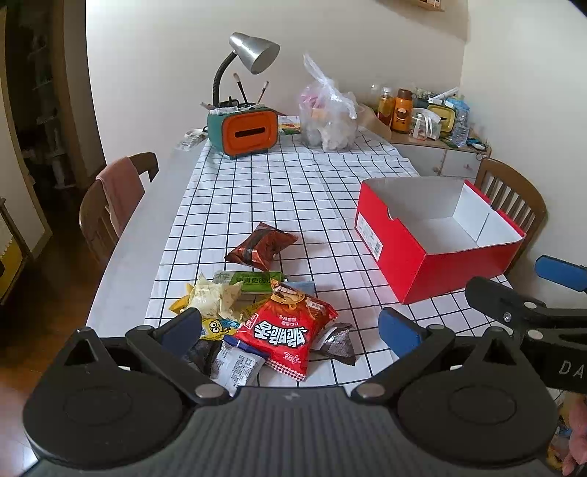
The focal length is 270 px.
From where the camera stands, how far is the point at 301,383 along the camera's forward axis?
12.06 inches

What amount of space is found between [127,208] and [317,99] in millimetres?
690

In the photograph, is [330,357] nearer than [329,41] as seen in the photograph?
Yes

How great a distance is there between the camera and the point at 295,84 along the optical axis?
3.496ft

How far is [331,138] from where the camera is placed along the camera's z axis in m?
0.834

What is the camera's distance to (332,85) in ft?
2.338

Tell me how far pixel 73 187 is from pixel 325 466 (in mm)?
3420

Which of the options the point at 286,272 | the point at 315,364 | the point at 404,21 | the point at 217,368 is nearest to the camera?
the point at 217,368

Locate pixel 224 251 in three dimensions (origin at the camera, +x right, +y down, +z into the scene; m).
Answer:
(-0.118, 0.012, 0.483)

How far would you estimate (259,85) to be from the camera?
3.439ft

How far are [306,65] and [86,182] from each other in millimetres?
2652

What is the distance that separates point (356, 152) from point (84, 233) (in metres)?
0.851

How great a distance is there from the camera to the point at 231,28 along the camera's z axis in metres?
0.858

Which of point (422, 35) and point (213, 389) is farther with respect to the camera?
point (422, 35)

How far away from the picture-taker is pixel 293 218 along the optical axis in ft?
1.865

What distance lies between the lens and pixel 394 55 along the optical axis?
1.000 m

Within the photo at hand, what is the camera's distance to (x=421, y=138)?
1003mm

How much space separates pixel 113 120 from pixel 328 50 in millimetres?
1034

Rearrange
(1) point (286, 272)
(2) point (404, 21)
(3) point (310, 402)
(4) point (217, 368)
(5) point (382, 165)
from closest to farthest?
(3) point (310, 402) → (4) point (217, 368) → (1) point (286, 272) → (5) point (382, 165) → (2) point (404, 21)

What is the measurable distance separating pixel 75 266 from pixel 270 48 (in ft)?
5.833

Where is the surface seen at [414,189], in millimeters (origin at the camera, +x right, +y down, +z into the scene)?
(255, -114, 520)

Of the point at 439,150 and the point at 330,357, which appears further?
the point at 439,150

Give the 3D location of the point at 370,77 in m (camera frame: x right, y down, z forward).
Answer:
(0.373, -0.775, 1.067)
